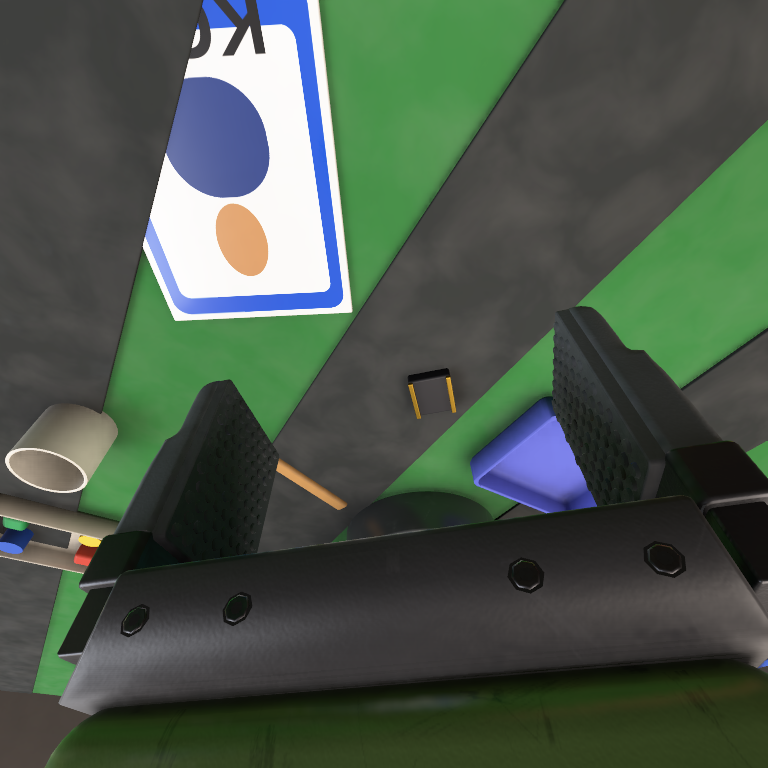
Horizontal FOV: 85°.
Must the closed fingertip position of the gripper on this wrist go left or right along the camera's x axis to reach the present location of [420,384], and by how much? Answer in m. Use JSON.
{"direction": "right", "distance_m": 0.025}

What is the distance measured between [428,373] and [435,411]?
38mm

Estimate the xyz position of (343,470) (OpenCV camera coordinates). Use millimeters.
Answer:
(-41, 87, 417)

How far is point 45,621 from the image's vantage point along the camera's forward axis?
655 millimetres

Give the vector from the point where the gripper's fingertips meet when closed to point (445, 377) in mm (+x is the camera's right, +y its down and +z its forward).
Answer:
(44, -8, 195)

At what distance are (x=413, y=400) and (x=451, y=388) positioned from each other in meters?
0.03

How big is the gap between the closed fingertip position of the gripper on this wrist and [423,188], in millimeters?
168

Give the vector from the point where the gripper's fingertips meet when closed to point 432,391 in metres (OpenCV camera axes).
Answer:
(0.035, 0.003, 0.206)

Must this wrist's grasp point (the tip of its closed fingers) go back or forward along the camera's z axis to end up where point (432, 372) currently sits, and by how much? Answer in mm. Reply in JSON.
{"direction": "forward", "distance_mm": 201}

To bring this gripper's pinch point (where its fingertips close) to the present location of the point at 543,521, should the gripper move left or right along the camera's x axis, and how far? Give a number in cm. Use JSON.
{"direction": "right", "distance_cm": 2.0}

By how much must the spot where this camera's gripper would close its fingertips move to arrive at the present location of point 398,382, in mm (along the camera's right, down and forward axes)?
(8, -4, 211)

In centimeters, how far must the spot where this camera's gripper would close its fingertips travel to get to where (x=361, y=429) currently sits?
25.1

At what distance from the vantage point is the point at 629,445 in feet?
0.26

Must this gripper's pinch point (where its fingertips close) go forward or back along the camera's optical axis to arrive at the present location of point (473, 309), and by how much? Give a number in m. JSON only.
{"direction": "forward", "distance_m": 0.167}

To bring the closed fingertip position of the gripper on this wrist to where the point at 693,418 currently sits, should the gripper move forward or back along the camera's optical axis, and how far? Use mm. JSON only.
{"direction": "back", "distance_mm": 55}

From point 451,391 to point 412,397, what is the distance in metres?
0.03

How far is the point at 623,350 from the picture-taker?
0.308 feet

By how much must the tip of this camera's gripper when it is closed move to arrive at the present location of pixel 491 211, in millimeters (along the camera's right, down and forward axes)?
(61, -108, 122)

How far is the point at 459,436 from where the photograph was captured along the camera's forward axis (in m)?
0.39

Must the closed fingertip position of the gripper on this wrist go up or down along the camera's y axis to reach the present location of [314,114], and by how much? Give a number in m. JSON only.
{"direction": "up", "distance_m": 0.146}
